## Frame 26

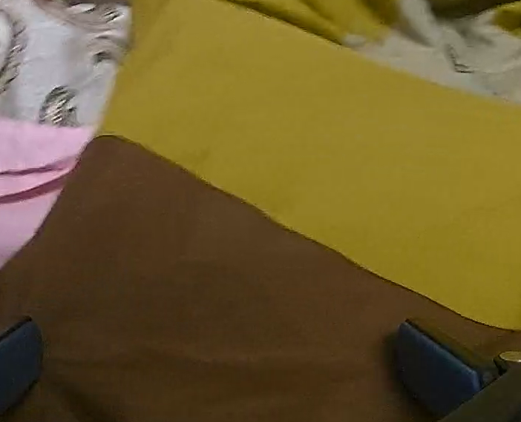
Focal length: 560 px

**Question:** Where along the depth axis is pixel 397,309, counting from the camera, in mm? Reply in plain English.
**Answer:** The image puts pixel 397,309 at a depth of 149 millimetres.

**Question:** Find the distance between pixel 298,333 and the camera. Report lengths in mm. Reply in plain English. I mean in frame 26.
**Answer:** The image puts pixel 298,333 at a depth of 142 millimetres.

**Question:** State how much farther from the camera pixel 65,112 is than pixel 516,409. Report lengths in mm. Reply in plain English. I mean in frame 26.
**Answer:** Measured from the camera, pixel 65,112 sits behind pixel 516,409 by 175 millimetres.

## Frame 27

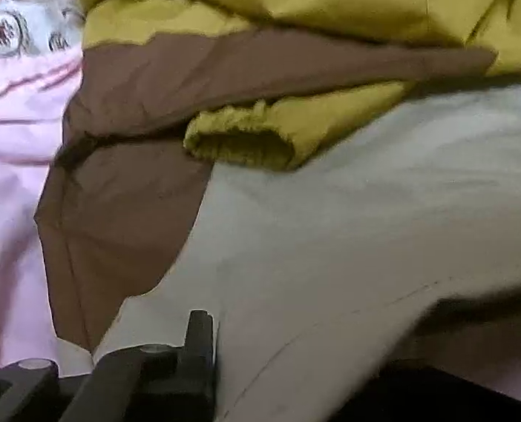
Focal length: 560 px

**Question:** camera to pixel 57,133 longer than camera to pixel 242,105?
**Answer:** yes

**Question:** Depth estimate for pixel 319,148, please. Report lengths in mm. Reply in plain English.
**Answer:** The distance from the camera to pixel 319,148 is 300 millimetres.

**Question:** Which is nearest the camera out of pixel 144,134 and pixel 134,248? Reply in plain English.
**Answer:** From the camera's viewpoint, the closer of pixel 144,134 and pixel 134,248 is pixel 134,248.

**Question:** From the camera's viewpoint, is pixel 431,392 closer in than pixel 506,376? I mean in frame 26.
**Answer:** no

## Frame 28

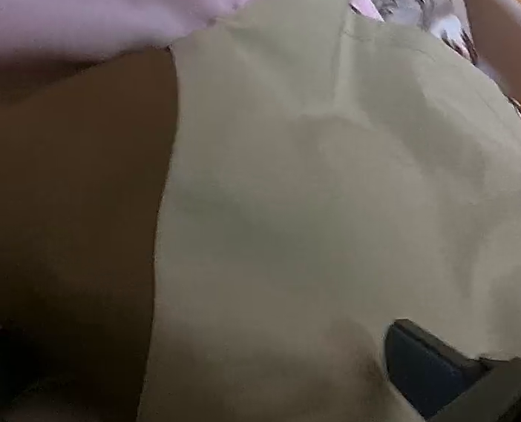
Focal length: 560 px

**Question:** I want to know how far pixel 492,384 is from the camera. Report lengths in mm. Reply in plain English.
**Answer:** Pixel 492,384 is at a depth of 89 millimetres.

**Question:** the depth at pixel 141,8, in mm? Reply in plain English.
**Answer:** The distance between the lens and pixel 141,8 is 182 millimetres.

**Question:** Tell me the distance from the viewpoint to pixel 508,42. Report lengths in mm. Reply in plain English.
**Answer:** Looking through the camera, pixel 508,42 is about 480 millimetres away.

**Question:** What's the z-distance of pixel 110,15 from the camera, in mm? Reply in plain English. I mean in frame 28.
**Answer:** Pixel 110,15 is at a depth of 168 millimetres.

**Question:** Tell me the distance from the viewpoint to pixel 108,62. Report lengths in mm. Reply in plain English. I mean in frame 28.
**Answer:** The depth of pixel 108,62 is 162 millimetres.

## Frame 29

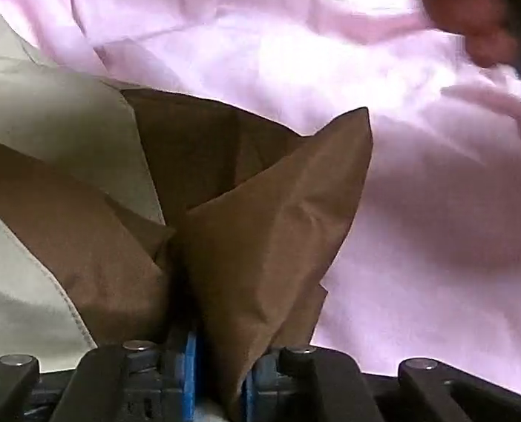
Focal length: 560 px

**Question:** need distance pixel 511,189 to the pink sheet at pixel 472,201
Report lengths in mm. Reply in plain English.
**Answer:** The pink sheet at pixel 472,201 lies at a distance from pixel 511,189 of about 24 millimetres.

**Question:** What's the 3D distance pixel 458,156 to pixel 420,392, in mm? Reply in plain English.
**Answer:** The estimated distance from pixel 420,392 to pixel 458,156 is 180 millimetres.

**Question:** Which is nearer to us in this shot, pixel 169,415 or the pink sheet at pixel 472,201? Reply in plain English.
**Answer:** Depth-wise, of pixel 169,415 and the pink sheet at pixel 472,201, the nearer is pixel 169,415.

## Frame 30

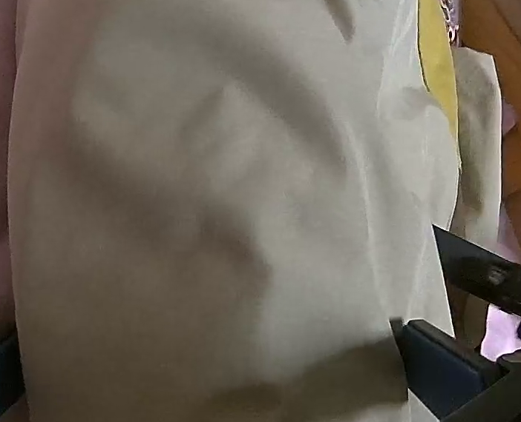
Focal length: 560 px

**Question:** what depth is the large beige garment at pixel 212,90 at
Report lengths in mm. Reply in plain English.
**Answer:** The distance between the lens and the large beige garment at pixel 212,90 is 110 millimetres.

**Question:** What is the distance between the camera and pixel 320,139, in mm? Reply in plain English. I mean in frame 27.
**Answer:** Pixel 320,139 is at a depth of 296 millimetres.

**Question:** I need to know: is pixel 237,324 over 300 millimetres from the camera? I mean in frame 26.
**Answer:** no

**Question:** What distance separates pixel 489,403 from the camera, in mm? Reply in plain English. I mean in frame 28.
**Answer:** Pixel 489,403 appears at a camera distance of 82 millimetres.

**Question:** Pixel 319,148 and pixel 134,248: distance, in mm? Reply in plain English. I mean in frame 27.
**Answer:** The 3D distance between pixel 319,148 and pixel 134,248 comes to 114 millimetres.

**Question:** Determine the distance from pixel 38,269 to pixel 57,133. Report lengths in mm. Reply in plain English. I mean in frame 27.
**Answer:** The distance separating pixel 38,269 and pixel 57,133 is roughly 124 millimetres.

